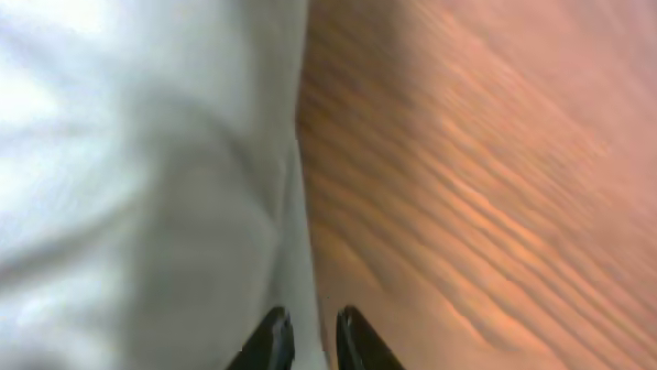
In the pointing direction, the distance still to close between the jaws and the grey cloth near [134, 246] is 0.059 m.
The lateral move that lines the hand up with the grey cloth near [134, 246] is 0.078 m left.
